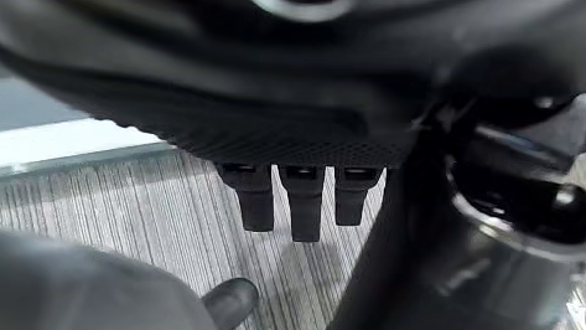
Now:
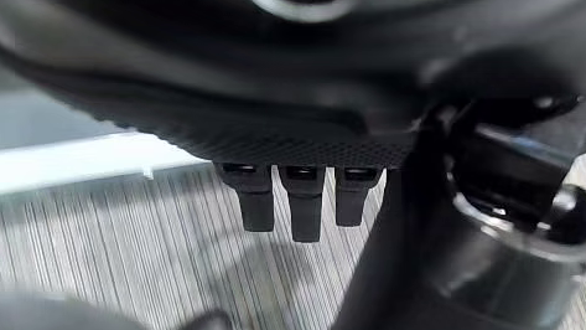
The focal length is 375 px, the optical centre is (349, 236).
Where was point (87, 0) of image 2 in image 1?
on the gripper
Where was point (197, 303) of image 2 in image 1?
[226, 271]
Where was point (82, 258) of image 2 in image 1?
[121, 227]
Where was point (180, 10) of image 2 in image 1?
on the gripper
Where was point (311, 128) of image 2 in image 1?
on the gripper
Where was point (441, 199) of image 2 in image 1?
on the gripper
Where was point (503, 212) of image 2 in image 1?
on the gripper
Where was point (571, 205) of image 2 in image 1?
on the gripper
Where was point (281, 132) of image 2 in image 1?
on the gripper
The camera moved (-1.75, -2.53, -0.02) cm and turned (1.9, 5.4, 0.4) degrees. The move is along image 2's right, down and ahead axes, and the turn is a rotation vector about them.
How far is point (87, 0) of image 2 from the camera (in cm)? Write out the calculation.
Match in image 1: it moves with the camera, so can't triangulate
Depth by eye ≈ 4.5 cm
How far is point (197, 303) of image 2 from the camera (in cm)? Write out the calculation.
Match in image 1: (226, 271)
Lens distortion: small
Without the rotation = (226, 271) rotated by (-1.9, -5.4, -0.4) degrees = (185, 286)
Disparity in y = 286 − 303 = -17 px
Pixels from centre = 286 − 236 = 50 px
Depth = (focal length × move down − pixels from centre × move ahead) ÷ disparity = (375 × (-2.53) − 50 × (-0.02)) ÷ (-17) = (-948.75 − (-1)) ÷ (-17) = -947.75 ÷ (-17) = 55.8 cm
